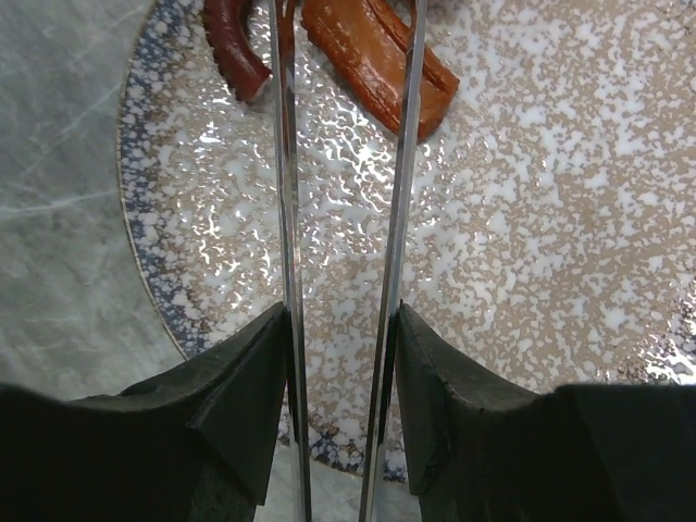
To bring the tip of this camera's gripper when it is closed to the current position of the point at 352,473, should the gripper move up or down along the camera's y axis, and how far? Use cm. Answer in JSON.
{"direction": "down", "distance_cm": 6.7}

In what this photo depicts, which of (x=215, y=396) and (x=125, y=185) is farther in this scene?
(x=125, y=185)

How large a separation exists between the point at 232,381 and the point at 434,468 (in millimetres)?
40

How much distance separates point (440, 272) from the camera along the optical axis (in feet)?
0.601

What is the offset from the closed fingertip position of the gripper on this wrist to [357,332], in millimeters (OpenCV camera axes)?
(6, 13, 35)

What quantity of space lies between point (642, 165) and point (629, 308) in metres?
0.061

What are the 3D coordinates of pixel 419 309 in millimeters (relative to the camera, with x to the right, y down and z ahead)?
(27, 22, 184)

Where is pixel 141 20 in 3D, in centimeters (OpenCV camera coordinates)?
(-9.9, -11.1, 19.6)

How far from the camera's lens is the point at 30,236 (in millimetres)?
198

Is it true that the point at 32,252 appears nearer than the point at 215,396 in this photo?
No

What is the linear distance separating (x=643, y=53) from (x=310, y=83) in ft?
0.466

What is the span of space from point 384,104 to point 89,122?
0.138m

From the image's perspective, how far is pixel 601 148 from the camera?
18.0 cm

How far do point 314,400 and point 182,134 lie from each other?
5.00 inches

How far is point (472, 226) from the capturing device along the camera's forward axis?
183 millimetres

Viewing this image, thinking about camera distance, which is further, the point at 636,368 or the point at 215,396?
the point at 636,368

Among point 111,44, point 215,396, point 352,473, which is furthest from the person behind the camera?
point 111,44

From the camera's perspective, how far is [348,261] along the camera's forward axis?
0.185 m

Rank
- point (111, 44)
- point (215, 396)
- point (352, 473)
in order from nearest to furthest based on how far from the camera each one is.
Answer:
point (215, 396) → point (352, 473) → point (111, 44)

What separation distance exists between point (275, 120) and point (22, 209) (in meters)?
0.128

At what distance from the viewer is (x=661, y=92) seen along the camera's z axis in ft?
0.588

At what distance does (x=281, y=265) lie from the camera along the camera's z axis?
0.184 metres

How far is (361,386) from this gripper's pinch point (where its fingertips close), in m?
0.051

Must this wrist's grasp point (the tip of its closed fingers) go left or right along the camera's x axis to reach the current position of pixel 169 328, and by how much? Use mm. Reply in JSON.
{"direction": "left", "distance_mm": 70}

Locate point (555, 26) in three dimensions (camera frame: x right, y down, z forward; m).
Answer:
(0.085, -0.099, 0.181)

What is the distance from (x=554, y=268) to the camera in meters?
0.181

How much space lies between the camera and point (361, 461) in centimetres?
17.2
